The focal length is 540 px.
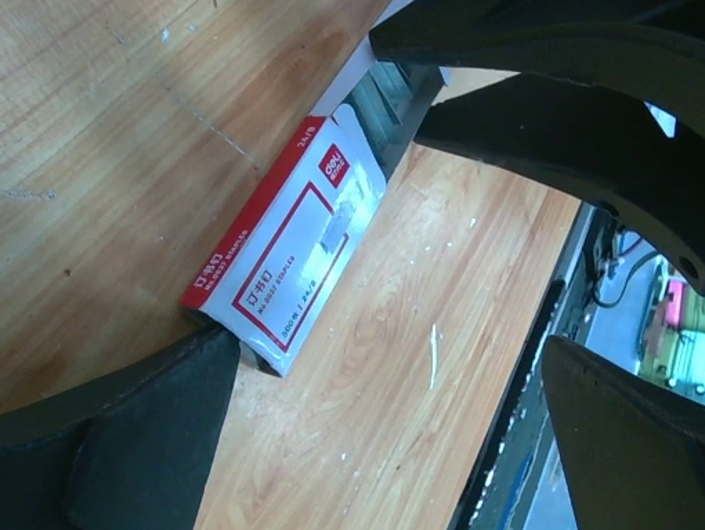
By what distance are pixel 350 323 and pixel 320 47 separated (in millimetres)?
96

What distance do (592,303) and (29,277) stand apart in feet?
1.646

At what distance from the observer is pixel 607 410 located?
0.326ft

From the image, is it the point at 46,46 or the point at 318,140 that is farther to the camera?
the point at 318,140

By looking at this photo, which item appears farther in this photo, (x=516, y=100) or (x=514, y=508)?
(x=514, y=508)

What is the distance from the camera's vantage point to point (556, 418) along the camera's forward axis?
0.425 ft

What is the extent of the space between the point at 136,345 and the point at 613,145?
153mm

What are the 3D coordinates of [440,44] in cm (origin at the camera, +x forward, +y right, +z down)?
(15.7, 2.6, -6.4)

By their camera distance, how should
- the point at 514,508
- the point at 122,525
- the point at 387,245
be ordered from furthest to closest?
the point at 514,508
the point at 387,245
the point at 122,525

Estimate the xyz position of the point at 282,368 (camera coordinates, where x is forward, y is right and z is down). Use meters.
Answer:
(0.158, -0.020, 0.030)

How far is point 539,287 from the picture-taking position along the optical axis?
0.389 m

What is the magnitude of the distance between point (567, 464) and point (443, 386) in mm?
159

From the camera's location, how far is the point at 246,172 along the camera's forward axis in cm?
15.2

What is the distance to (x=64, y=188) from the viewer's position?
0.374 feet

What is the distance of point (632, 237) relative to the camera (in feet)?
1.892

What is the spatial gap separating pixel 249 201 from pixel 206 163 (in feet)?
0.056

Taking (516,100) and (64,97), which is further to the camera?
(516,100)

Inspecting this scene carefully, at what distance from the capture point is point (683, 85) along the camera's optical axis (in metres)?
0.108

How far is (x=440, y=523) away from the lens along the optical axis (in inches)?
11.92

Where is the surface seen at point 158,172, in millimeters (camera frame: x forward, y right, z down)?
(131, -46, -22)

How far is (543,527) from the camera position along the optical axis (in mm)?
491

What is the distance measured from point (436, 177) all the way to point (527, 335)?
19.0 centimetres

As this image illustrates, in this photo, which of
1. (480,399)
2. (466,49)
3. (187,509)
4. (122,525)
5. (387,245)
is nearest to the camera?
(122,525)
